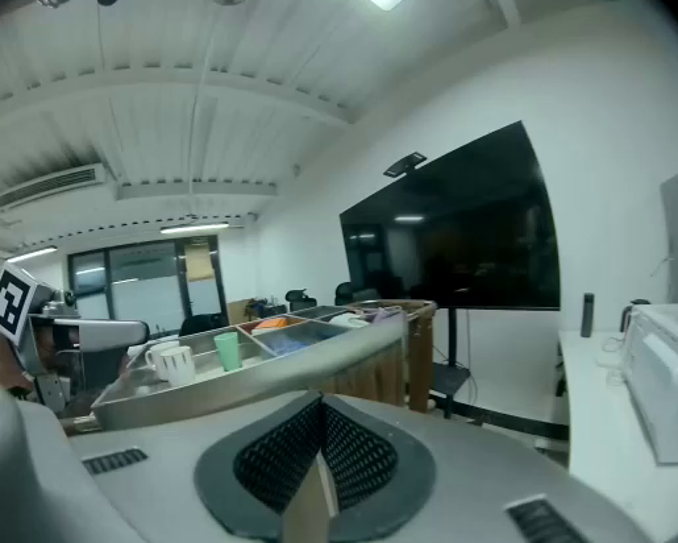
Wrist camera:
what depth is pixel [474, 164] at
[meters] No need to be exact.
Answer: Roughly 0.7 meters
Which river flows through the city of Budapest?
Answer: The Danube
Camera distance of pixel [157, 331]? [meters] No need to be exact.
Answer: Roughly 2.8 meters
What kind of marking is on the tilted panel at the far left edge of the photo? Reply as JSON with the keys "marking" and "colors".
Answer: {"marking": "square fiducial-style code", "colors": ["black", "white"]}
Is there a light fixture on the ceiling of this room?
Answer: Yes, there is
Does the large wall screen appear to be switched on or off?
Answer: Switched off
Pixel [245, 289] is how far from the camera? [meters] No need to be exact.
Answer: Roughly 4.0 meters
From the camera's point of view, is pixel [163, 273] or the cup located at [228, 352] farther away?
Answer: Pixel [163, 273]
